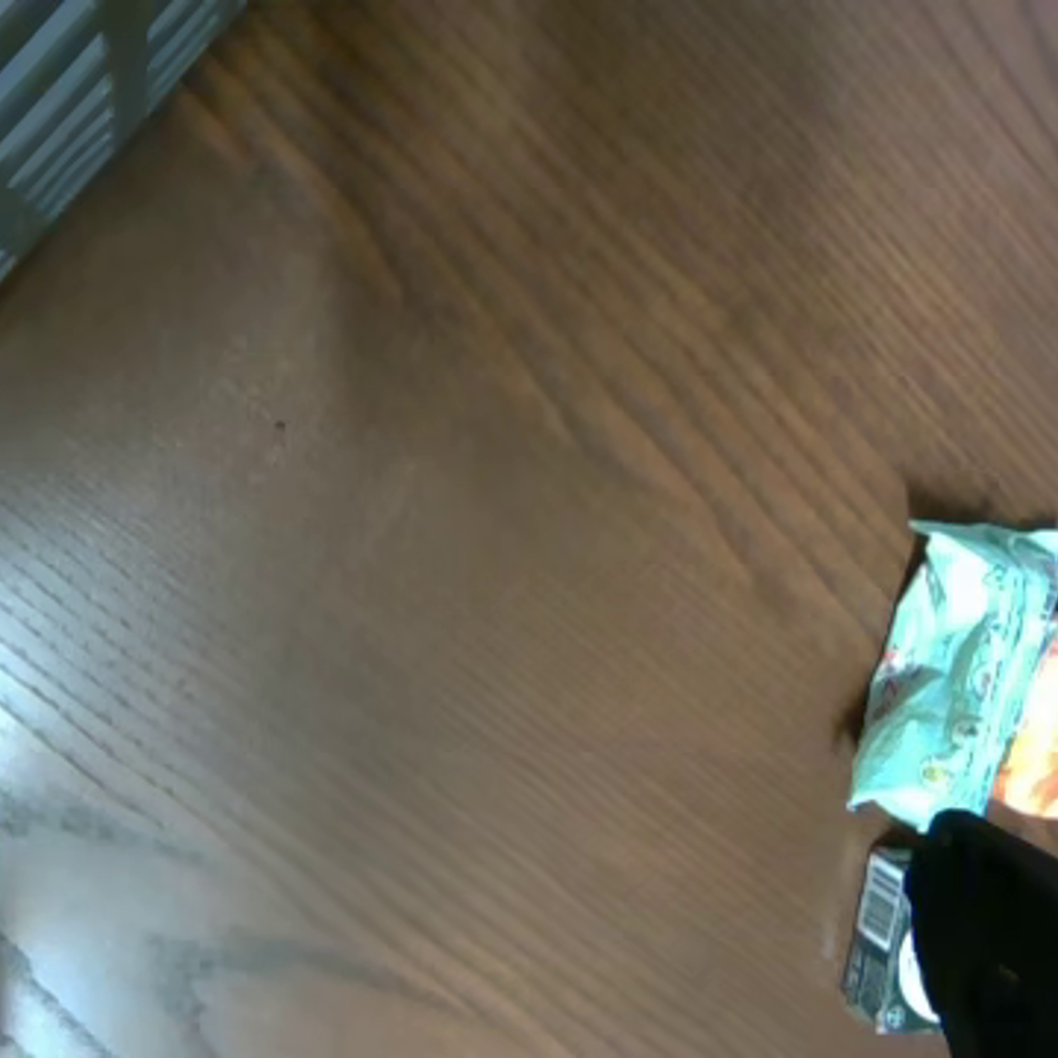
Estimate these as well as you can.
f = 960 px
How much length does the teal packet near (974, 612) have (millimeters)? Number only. 109
